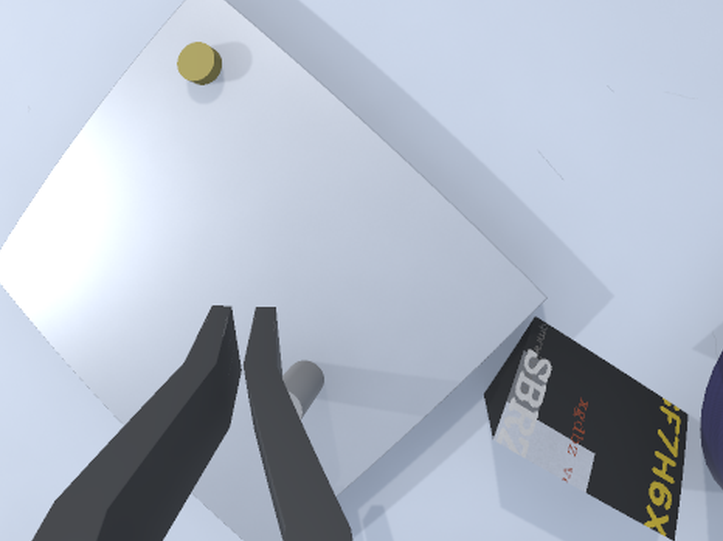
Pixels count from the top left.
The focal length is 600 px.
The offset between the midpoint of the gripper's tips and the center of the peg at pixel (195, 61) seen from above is 0.082 meters.
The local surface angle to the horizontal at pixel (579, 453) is 53°.
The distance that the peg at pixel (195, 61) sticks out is 0.007 meters.
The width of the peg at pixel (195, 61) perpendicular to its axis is 0.013 meters.
